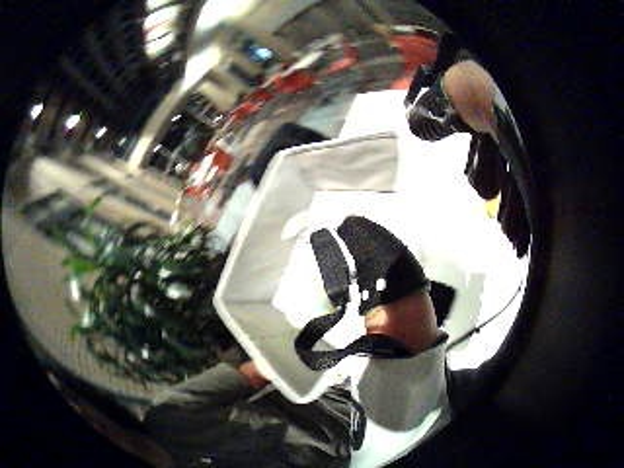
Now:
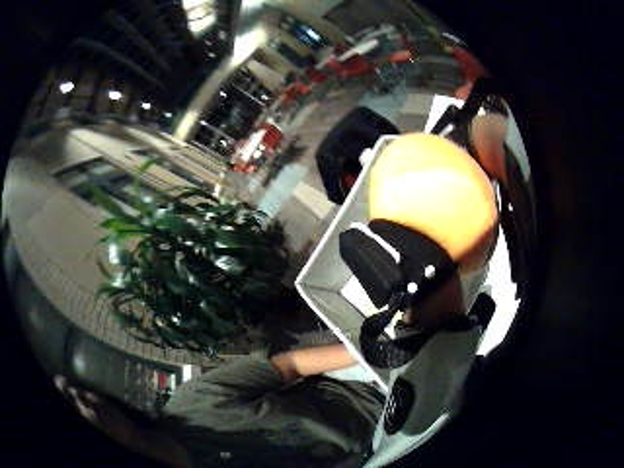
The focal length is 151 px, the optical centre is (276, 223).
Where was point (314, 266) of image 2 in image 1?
[231, 282]
